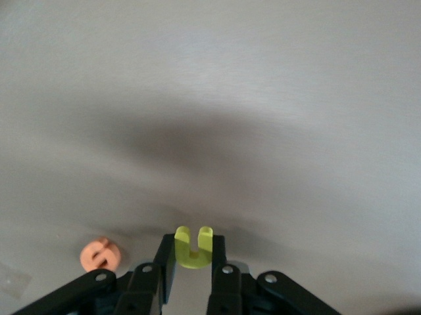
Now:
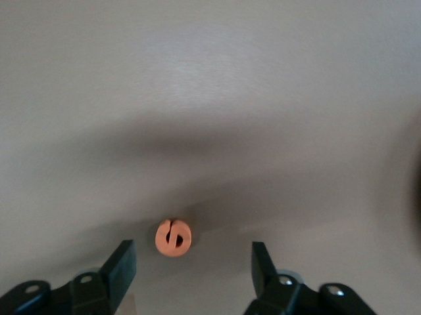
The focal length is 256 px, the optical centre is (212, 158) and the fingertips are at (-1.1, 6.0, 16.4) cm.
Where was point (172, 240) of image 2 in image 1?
[97, 260]
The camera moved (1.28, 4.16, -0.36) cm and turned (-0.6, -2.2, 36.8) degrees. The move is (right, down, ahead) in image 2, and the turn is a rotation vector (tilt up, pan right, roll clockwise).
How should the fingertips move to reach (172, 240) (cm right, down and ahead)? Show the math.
In image 1: (97, 260)
Lens distortion: small
Corrected for the turn = (97, 260) rotated by (0.6, 2.2, -36.8) degrees = (190, 301)
Shift in y = 301 − 240 = 61 px
Pixels from centre = 301 − 158 = 143 px
Depth = (focal length × move down − pixels from centre × move ahead) ÷ shift = (256 × 4.16 − 143 × (-0.36)) ÷ 61 = (1064.96 − (-51.48)) ÷ 61 = 1116.44 ÷ 61 = 18.3 cm
Right of the camera = (x − centre x) × depth ÷ focal length = (172 − 212) × 18.3 ÷ 256 = -2.9 cm
Down from the camera = (y − centre y) × depth ÷ focal length = (240 − 158) × 18.3 ÷ 256 = 5.9 cm
From the fingertips = (right, down, depth) − fingertips = (-2.9, 5.9, 18.3) − (-1.1, 6.0, 16.4) = (-1.8, -0.1, 1.9) cm
Would closing now pinch that exact spot? no
